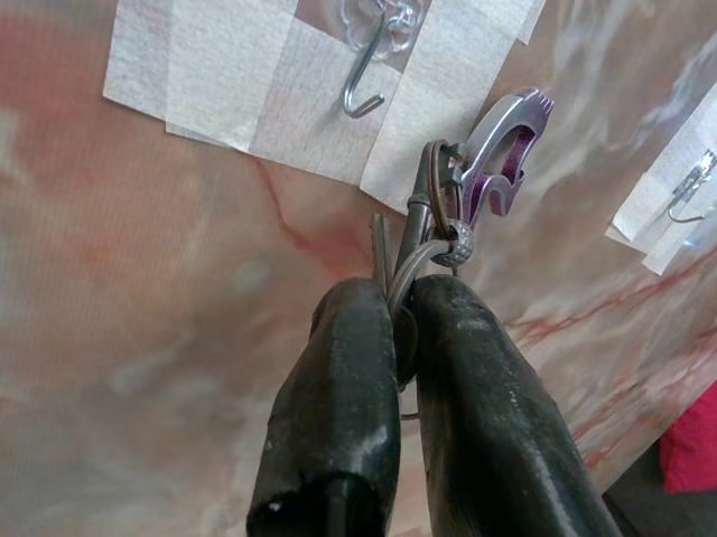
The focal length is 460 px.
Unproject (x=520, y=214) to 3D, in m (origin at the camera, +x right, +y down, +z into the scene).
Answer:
(0.068, -0.019, 0.181)

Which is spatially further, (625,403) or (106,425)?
(625,403)

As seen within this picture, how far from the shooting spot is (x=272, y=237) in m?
0.133

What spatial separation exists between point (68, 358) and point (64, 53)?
0.079m

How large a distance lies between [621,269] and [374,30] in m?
0.206

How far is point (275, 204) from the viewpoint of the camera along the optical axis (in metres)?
0.128

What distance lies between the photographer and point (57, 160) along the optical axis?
0.322ft

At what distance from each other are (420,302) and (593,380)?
1.005 feet

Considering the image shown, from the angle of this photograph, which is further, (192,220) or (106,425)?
(106,425)

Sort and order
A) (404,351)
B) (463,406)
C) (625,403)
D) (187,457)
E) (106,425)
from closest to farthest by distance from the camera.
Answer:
(463,406) → (404,351) → (106,425) → (187,457) → (625,403)

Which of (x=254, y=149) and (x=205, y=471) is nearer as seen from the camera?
(x=254, y=149)

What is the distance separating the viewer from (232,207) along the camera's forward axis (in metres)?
0.122

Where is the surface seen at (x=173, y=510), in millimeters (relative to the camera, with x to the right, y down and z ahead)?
(-69, 97, 173)

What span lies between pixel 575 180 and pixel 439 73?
9.2cm

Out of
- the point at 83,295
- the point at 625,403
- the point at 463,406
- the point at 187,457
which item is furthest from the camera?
the point at 625,403

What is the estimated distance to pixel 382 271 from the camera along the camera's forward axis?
0.116m

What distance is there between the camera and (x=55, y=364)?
0.402ft

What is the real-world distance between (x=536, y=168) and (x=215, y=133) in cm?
12.1

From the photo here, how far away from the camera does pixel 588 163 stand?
0.186 metres

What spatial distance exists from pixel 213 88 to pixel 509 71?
0.302 ft

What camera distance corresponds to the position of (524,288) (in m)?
0.212

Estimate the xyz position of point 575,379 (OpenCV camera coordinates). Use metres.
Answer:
(0.155, 0.083, 0.309)

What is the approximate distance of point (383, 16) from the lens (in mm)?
114
